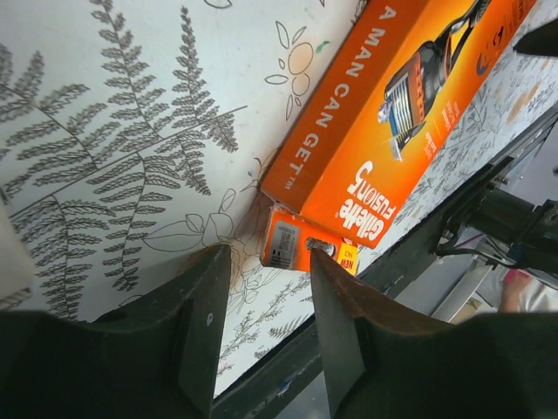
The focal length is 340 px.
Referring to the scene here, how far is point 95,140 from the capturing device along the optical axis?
91 millimetres

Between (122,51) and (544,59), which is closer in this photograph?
(122,51)

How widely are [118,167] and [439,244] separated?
16.88 inches

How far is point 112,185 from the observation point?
0.100m

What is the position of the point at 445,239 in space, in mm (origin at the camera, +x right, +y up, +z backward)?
(221, -34, -433)

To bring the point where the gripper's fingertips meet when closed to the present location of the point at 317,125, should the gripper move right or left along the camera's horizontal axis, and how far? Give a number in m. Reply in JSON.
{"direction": "right", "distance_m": 0.019}

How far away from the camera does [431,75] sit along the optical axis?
5.90 inches

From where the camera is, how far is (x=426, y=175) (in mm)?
288

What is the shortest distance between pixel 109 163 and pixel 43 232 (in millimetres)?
26

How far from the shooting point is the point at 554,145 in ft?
2.032

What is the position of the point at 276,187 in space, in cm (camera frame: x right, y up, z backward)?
(0.2, 1.0, -13.8)

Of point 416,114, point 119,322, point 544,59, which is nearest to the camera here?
point 119,322

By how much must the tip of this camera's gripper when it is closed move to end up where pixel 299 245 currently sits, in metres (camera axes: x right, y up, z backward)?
(0.014, 0.003, -0.006)

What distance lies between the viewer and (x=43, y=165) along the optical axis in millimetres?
85

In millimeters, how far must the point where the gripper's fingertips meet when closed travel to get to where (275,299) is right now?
70

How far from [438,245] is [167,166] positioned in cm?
41.7

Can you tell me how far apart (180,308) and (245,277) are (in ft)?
0.312

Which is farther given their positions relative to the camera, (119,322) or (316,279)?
(316,279)

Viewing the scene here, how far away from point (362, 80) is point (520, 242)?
0.401 meters

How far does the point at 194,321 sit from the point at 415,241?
0.346 m

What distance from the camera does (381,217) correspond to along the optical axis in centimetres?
19.4

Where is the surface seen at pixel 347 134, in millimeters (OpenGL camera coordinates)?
(28, 29, -128)

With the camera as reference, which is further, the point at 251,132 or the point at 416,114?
the point at 416,114

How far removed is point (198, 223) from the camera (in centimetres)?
13.2

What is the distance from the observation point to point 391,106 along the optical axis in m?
0.141

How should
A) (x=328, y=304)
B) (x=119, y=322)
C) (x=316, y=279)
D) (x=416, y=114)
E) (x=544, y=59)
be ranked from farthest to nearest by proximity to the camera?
(x=544, y=59) → (x=416, y=114) → (x=316, y=279) → (x=328, y=304) → (x=119, y=322)

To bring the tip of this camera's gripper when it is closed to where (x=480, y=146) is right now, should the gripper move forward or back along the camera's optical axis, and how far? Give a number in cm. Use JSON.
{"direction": "forward", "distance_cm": 21.2}
